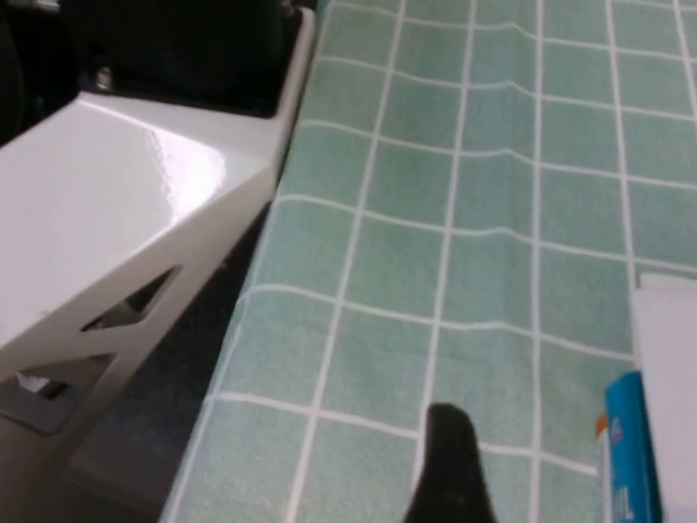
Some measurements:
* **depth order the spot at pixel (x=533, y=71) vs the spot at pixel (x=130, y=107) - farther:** The spot at pixel (x=533, y=71)
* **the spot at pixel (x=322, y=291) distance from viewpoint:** 0.261 m
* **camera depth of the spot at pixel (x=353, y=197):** 0.289 m
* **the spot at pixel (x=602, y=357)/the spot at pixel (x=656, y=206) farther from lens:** The spot at pixel (x=656, y=206)
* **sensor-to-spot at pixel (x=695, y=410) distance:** 0.189 m
